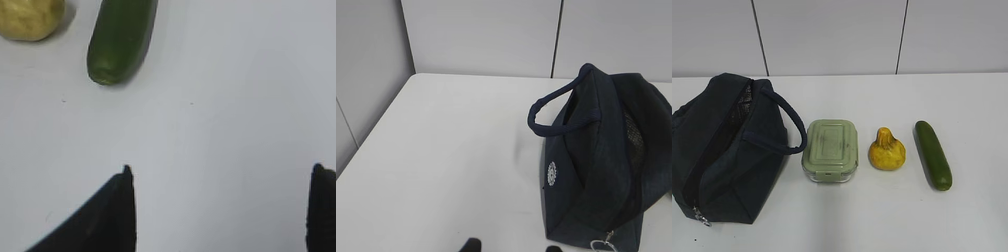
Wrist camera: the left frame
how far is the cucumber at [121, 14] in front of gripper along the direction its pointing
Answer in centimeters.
30.4 cm forward.
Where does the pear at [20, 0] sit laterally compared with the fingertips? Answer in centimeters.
17.2 cm left, roughly.
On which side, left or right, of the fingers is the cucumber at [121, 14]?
Should be left.
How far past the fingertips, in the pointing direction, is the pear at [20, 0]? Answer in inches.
Looks like 11.7 in.
